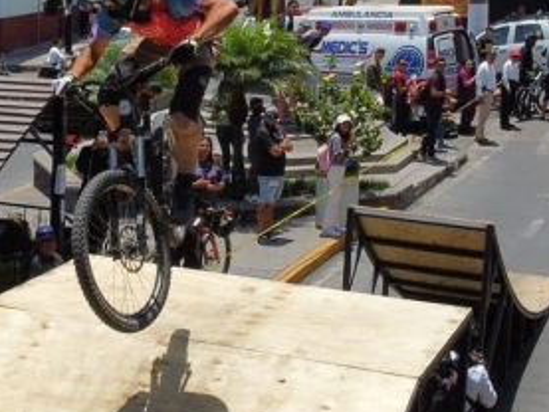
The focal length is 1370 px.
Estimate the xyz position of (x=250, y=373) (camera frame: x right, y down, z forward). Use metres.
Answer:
(-0.12, 0.86, 7.01)

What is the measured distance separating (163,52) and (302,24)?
20.3m

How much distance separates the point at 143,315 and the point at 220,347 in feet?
1.61

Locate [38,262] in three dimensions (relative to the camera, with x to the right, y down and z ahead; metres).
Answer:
(-2.25, 0.54, 12.93)

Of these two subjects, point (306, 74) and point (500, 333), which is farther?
point (306, 74)

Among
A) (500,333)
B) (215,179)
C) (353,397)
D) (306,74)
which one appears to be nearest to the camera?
(353,397)

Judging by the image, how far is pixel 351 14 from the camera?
1095 inches

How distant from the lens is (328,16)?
1098 inches

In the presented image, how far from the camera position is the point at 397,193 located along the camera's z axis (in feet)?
68.4

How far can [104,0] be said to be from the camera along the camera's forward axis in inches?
271

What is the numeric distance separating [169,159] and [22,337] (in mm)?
1291

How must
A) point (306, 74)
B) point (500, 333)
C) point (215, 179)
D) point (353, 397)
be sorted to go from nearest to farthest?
point (353, 397)
point (500, 333)
point (215, 179)
point (306, 74)

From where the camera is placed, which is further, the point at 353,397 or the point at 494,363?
the point at 494,363

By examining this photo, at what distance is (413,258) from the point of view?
1261cm

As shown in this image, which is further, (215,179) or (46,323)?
(215,179)

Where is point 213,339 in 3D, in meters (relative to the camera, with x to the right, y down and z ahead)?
(-0.33, 0.72, 7.39)

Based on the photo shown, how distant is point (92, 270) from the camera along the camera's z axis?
638 cm

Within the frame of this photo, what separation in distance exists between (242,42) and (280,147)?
6.15 ft

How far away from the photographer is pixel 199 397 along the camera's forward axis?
687 cm

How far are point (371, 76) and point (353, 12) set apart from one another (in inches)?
56.2

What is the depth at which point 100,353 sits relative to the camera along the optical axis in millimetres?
7362

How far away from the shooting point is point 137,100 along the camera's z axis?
282 inches

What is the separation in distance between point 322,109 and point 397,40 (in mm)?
5912
